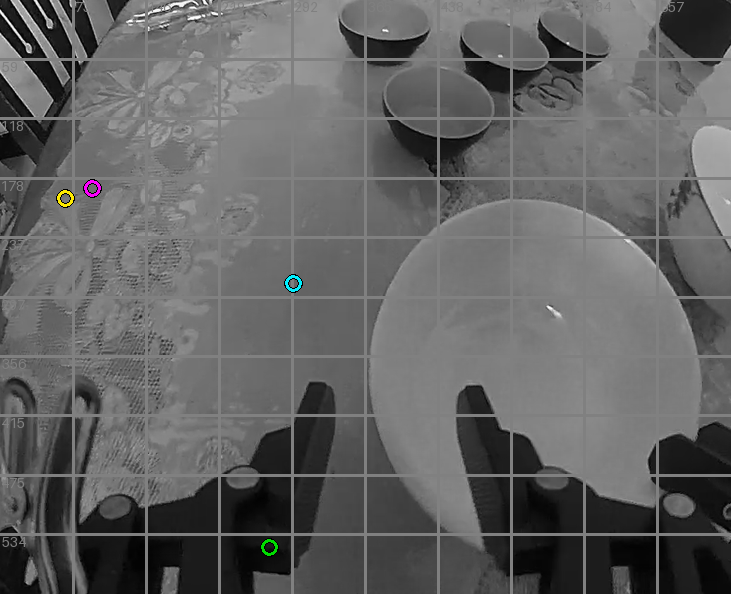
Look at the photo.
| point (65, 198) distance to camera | 0.213 meters. |
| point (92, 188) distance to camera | 0.216 meters. |
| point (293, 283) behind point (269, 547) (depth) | 0.134 meters. |
